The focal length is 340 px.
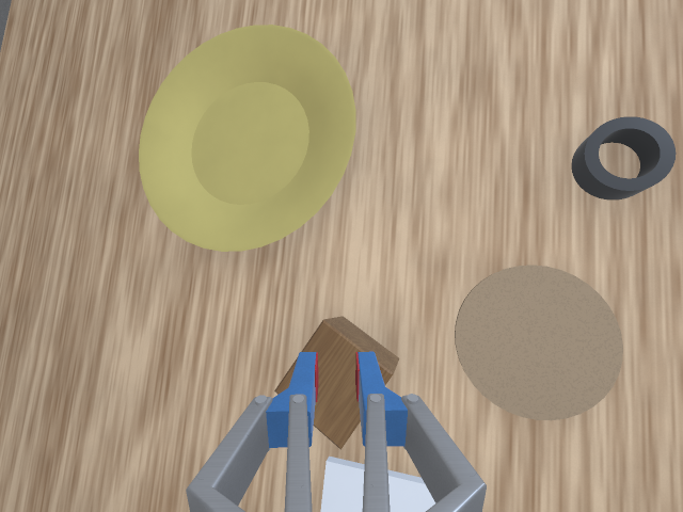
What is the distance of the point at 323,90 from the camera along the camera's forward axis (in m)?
0.27

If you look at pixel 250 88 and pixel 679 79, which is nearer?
pixel 679 79

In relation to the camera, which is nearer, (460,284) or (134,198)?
(460,284)

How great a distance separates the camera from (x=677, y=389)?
0.20 meters

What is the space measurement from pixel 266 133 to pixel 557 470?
1.035 feet

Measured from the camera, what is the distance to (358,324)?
24.8cm

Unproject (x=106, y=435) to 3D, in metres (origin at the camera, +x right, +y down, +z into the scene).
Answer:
(-0.198, 0.152, 0.284)

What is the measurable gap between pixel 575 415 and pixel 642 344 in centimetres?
6.0

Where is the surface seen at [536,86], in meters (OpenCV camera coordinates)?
(0.140, -0.121, 0.241)

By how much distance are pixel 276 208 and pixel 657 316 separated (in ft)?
0.86

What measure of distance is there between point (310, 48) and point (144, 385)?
12.13 inches

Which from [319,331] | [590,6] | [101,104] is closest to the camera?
[319,331]

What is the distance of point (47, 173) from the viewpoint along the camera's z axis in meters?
0.34

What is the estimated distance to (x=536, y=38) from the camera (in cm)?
24.6

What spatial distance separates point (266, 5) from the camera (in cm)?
30.5

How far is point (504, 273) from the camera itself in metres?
0.23

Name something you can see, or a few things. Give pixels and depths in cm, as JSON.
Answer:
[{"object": "coaster", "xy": [539, 342], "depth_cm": 21.6}, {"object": "block", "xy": [339, 376], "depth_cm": 19.2}, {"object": "plate", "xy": [247, 138], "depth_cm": 28.6}]

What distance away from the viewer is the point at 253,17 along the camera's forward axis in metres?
0.31
